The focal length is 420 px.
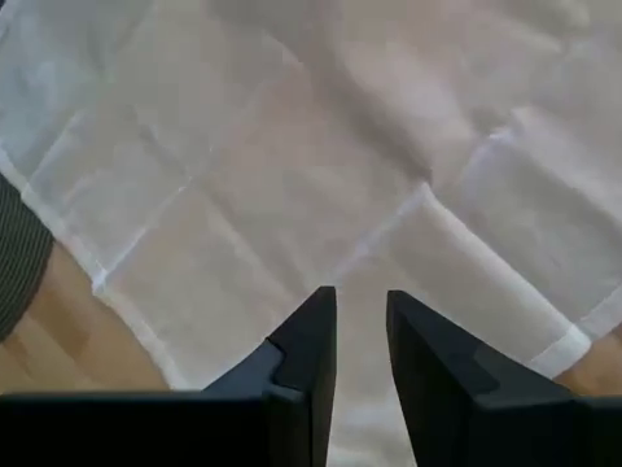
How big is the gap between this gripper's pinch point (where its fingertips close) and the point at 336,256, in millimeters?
154

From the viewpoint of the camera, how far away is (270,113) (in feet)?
0.904

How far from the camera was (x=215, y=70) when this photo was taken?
28.9 cm

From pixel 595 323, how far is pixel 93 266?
0.339 metres

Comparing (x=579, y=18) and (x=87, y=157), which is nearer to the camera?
(x=579, y=18)

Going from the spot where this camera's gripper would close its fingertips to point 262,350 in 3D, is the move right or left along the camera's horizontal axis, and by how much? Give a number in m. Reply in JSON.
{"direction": "left", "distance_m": 0.022}

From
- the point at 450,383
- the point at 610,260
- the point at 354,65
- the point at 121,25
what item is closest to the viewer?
the point at 450,383

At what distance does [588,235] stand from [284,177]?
177 mm

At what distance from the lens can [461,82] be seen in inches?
9.26

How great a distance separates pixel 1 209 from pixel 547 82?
0.419 m

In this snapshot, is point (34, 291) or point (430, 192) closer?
point (430, 192)

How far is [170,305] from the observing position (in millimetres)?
305

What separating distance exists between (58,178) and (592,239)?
0.374 metres

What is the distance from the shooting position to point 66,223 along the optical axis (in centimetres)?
33.8

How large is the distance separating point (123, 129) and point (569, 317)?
31.9 centimetres

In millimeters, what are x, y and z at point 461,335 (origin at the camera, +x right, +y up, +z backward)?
(27, -18, -75)

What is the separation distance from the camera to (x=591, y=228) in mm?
215

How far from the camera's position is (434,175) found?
0.792 ft

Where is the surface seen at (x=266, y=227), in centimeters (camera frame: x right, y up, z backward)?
(-2.9, 0.4, -27.8)

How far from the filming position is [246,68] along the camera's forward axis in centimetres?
28.1

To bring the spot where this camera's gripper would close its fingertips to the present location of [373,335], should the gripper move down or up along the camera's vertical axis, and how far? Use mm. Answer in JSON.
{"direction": "down", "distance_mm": 43}

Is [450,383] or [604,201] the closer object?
[450,383]

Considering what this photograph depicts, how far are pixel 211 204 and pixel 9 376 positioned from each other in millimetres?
247

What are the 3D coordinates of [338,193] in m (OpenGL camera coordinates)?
(0.017, 0.024, -0.261)

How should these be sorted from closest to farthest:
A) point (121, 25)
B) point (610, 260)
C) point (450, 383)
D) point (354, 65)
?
point (450, 383) < point (610, 260) < point (354, 65) < point (121, 25)

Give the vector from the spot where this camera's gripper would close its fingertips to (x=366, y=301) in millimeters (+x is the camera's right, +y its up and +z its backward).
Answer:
(20, -23, -148)

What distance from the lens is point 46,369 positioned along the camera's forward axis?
13.74 inches
